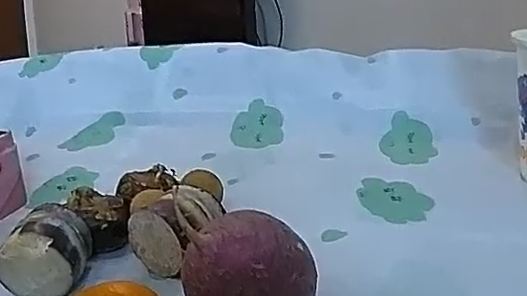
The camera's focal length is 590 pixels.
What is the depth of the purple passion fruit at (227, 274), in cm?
21.2
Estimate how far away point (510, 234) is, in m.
0.297
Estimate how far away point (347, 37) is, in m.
1.757
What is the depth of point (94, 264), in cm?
27.7
